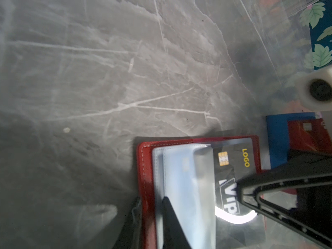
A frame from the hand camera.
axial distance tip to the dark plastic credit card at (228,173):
3.0cm
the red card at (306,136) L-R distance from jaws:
21.4cm to the right
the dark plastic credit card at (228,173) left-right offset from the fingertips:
6.5cm to the right
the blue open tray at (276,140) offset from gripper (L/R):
18.4cm to the right
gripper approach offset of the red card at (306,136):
10.6cm
